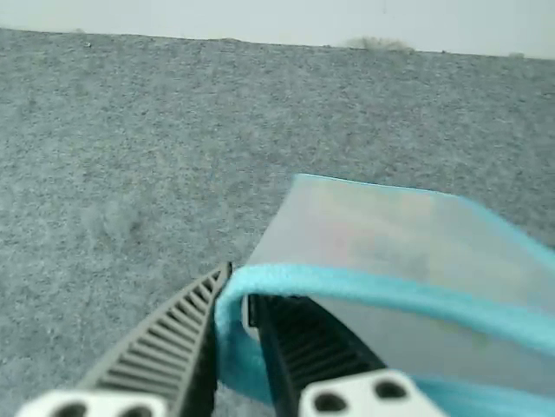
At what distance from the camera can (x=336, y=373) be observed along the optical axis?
8.0 cm

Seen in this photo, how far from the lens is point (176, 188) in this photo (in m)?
0.304

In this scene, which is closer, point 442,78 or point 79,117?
point 79,117

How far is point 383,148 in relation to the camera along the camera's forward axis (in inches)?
13.14

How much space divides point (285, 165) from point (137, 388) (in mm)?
256

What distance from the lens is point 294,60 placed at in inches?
15.92

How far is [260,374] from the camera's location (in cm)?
10.8

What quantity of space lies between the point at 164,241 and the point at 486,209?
238mm

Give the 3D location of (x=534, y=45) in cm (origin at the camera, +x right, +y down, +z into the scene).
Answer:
(27.1, -17.2, 41.0)

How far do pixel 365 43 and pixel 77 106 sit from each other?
29.5 cm

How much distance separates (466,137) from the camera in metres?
0.343

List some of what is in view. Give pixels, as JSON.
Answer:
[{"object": "pouch", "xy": [381, 234]}]

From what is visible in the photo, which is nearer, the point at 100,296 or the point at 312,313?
the point at 312,313

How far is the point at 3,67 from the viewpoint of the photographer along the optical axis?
389mm

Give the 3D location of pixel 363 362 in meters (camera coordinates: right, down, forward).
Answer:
(0.018, 0.032, 0.082)

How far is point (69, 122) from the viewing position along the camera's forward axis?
1.132ft

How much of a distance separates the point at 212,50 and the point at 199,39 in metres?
0.026

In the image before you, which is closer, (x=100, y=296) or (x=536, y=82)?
(x=100, y=296)
